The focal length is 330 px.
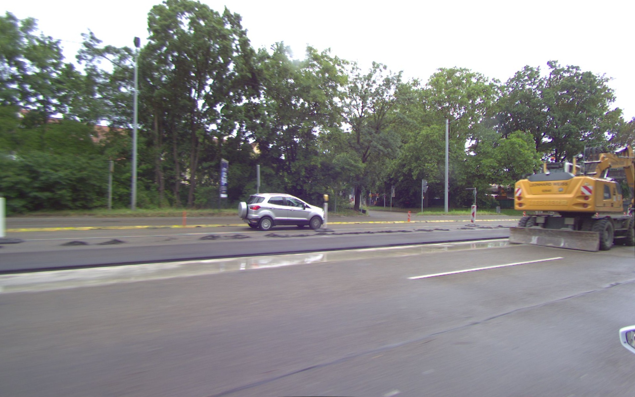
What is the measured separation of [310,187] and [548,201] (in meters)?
20.6

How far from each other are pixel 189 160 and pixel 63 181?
11.8 metres

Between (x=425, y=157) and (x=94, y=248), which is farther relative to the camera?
(x=425, y=157)

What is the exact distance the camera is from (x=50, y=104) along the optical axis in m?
26.0

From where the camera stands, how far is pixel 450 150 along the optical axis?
49.0 m

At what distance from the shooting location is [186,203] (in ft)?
79.1

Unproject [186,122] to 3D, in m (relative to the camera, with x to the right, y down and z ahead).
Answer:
(-10.46, -5.92, 25.59)

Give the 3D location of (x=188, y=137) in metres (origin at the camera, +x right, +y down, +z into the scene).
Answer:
(-9.96, -4.66, 24.75)

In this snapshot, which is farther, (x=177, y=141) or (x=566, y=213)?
(x=177, y=141)

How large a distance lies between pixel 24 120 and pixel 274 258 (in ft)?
79.8

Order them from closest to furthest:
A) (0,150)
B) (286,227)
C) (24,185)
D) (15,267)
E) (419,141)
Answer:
(15,267)
(286,227)
(24,185)
(0,150)
(419,141)

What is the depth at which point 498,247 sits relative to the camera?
33.9 ft

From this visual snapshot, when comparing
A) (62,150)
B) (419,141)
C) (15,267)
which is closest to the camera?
(15,267)

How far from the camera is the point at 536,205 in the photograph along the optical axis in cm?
1180

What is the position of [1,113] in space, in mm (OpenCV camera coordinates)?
(-20445, -5373, 20930)

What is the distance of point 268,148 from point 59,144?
48.1ft

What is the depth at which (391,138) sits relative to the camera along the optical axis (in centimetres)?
3024

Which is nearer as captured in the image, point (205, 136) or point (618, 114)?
point (205, 136)

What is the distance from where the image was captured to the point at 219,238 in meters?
10.8

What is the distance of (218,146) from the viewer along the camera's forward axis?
25.3m

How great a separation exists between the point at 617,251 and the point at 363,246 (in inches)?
312

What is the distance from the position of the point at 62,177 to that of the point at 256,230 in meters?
13.2

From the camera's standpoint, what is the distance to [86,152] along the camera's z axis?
20.1 meters
